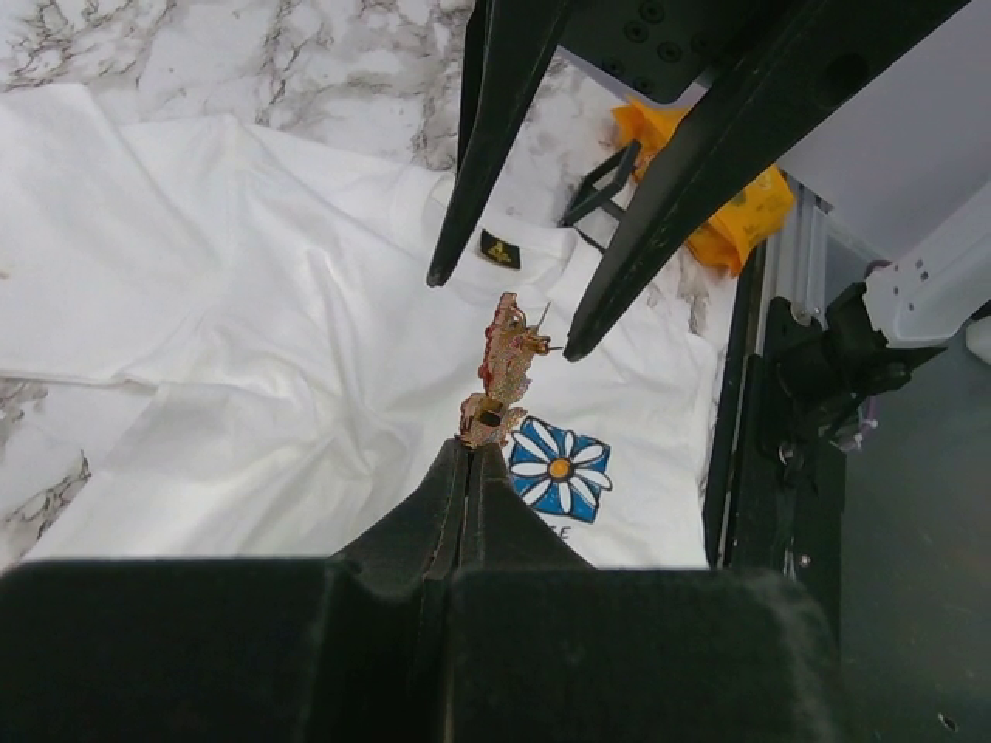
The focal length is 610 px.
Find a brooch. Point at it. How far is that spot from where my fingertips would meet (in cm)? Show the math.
Where the fingertips would meet: pixel (473, 455), depth: about 14.9 cm
Brooch: pixel (504, 367), depth: about 14.9 cm
Forward = object depth - fingertip depth = 14.9 - 14.9 = 0.0 cm
Right of the fingertips: about 0.7 cm
Down from the fingertips: about -2.1 cm
Distance = sqrt(forward^2 + right^2 + down^2) = sqrt(0.0^2 + 0.7^2 + (-2.1)^2) = 2.2 cm
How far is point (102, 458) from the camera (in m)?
0.341
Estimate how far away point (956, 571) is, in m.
0.624
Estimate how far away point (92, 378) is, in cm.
35.1
